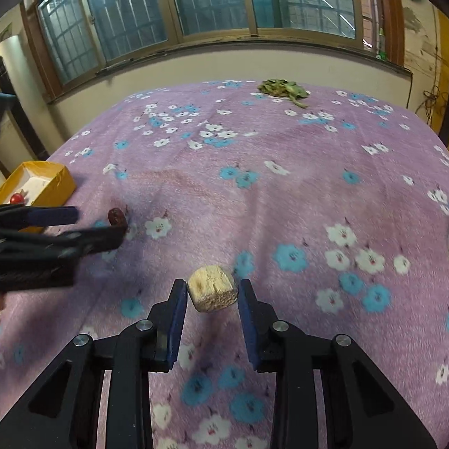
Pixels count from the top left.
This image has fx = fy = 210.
Q: Depth reading at the pale beige fruit chunk? In centimeters, please. No need to be exact. Tell me briefly.
A: Estimated at 11cm.
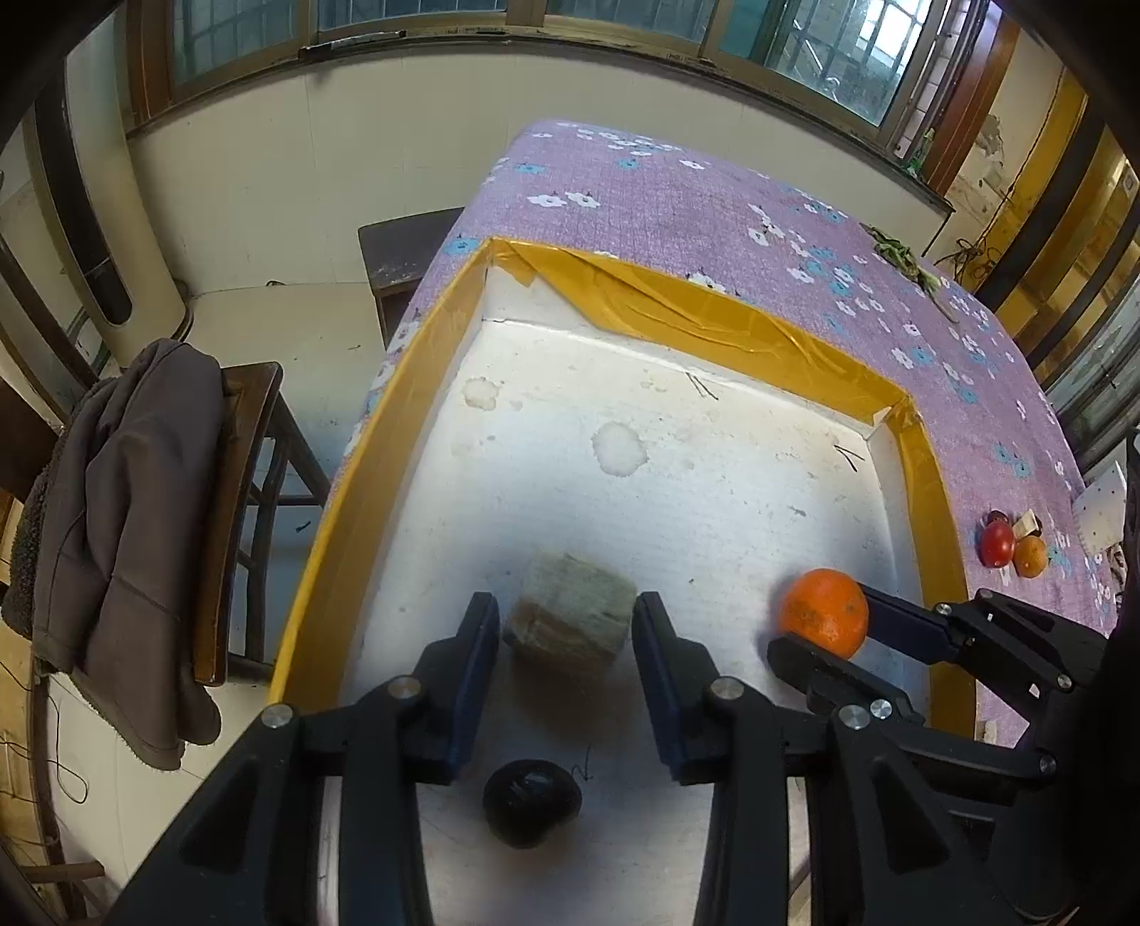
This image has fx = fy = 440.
Q: Depth reading at the white tray? In centimeters, please. No need to be exact. Tell me briefly.
A: Estimated at 18cm.
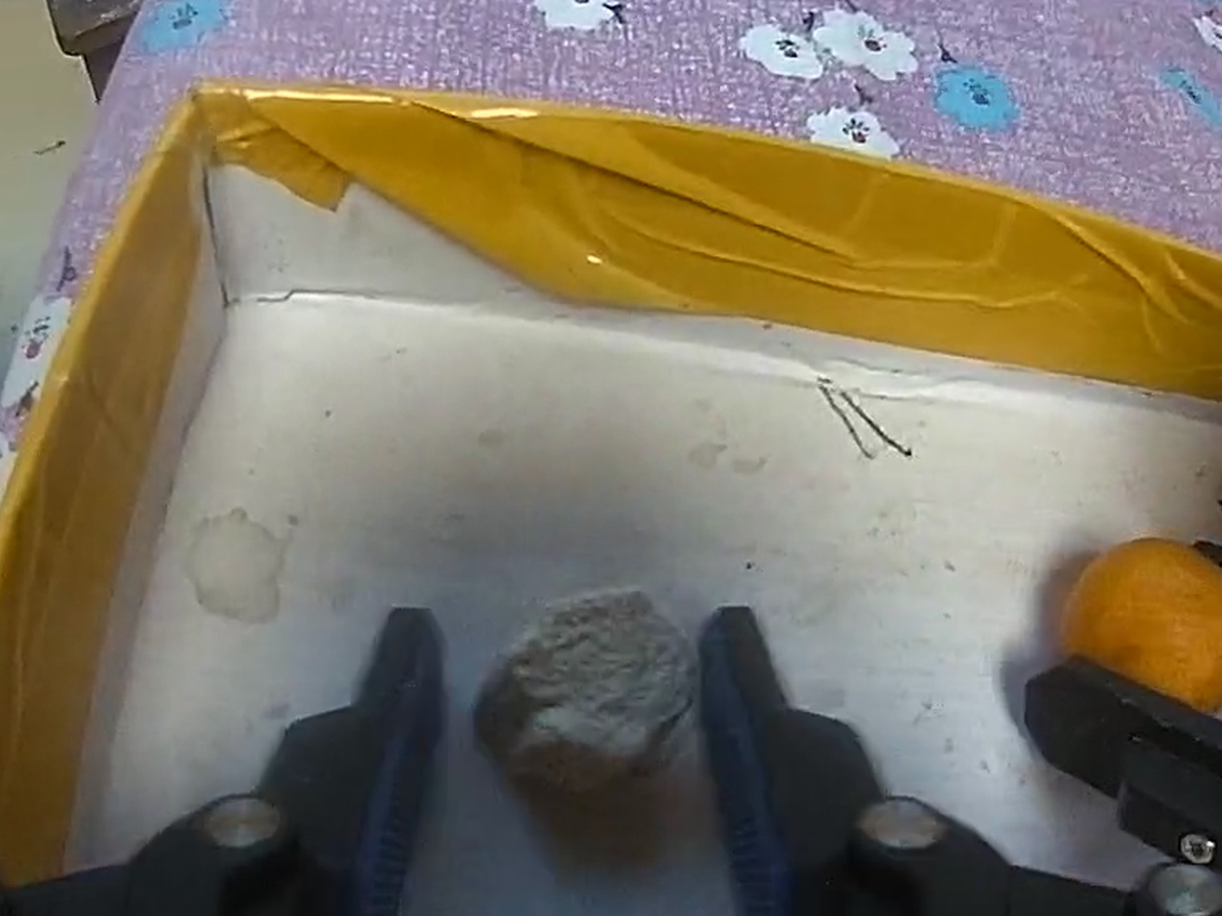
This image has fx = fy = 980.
Q: Depth reading at the grey-brown rough fruit? In centimeters, please. No need to be exact. Tell me briefly.
A: Estimated at 11cm.
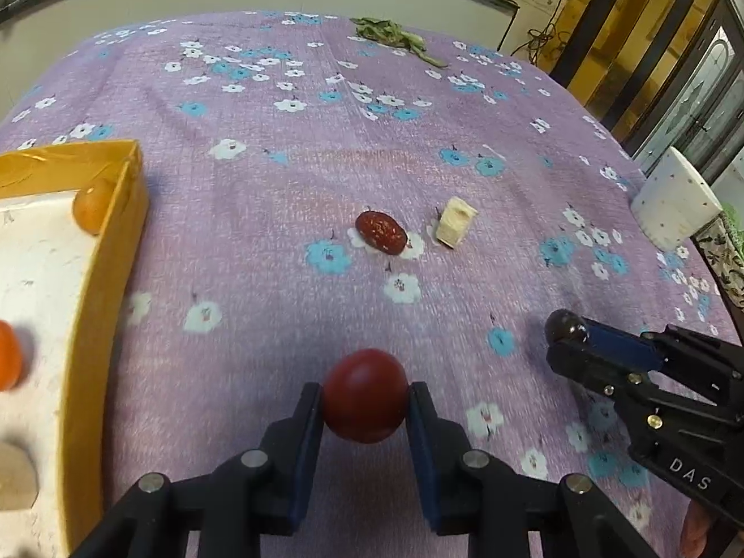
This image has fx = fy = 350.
Q: Depth reading at the round red fruit? In centimeters, please. No need to be exact. Tell me briefly.
A: Estimated at 10cm.
